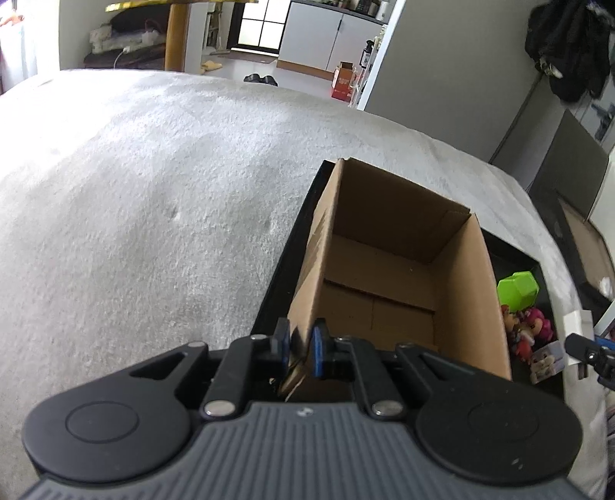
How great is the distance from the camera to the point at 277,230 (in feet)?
1.087

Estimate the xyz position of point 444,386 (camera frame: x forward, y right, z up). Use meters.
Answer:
(0.064, 0.038, -0.036)

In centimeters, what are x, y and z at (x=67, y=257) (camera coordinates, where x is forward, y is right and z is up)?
(24.0, -26.4, -0.5)

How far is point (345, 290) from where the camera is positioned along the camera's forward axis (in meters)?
0.268

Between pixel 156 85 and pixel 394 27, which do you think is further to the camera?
pixel 394 27

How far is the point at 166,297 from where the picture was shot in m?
0.248

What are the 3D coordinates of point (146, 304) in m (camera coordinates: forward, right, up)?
(0.239, -0.148, -0.048)

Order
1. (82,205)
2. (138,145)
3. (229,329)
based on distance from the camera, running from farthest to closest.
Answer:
(138,145), (82,205), (229,329)

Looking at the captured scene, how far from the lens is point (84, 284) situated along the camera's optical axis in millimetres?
230

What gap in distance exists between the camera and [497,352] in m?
0.165

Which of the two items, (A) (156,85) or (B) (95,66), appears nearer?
(A) (156,85)

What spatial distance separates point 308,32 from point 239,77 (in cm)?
88.2

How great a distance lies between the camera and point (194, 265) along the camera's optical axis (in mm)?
275

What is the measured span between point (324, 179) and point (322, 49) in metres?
2.683

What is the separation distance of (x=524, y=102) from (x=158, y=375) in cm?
209.6

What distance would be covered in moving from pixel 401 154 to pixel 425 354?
586 mm

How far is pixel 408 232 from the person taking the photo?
28.7cm

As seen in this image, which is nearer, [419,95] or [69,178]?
[69,178]

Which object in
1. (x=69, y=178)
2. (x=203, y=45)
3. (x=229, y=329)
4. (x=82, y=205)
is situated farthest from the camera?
(x=203, y=45)

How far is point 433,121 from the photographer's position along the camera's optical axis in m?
1.518

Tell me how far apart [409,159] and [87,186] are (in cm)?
61.3

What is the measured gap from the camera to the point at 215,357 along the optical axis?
0.307 ft

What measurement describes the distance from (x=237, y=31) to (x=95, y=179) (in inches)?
133.02
